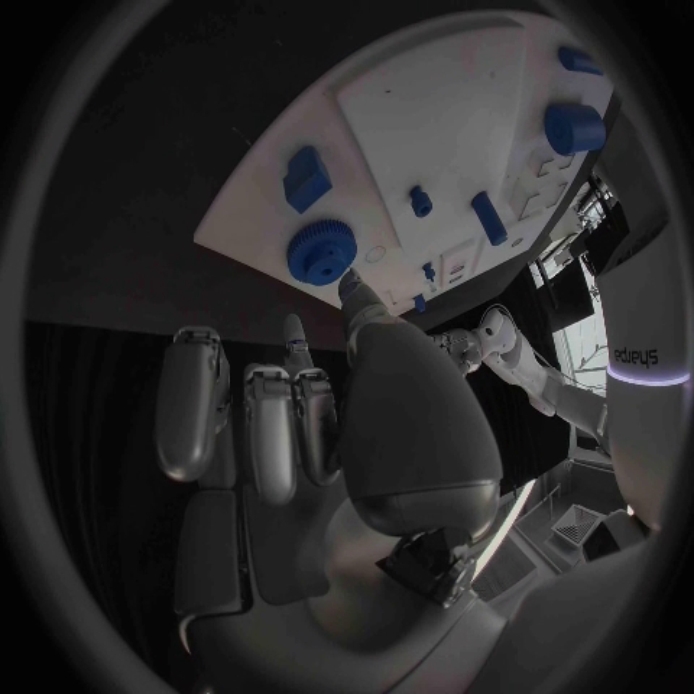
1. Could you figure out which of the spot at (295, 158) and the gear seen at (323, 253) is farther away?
The gear seen at (323, 253).
